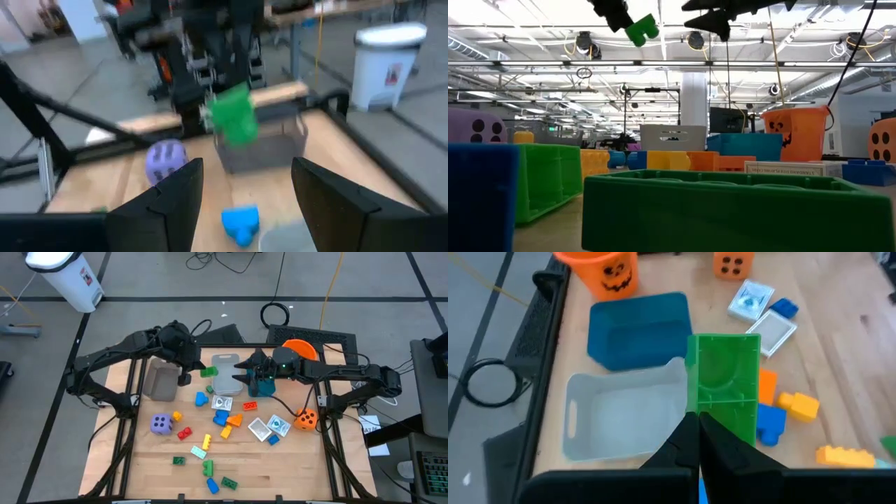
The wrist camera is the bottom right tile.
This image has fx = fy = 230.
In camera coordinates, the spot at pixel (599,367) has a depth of 45 cm.
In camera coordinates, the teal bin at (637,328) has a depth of 48 cm.
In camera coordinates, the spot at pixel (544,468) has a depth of 38 cm.
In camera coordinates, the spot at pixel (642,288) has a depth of 53 cm.
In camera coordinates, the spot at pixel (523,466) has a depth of 36 cm.
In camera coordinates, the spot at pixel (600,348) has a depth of 44 cm.
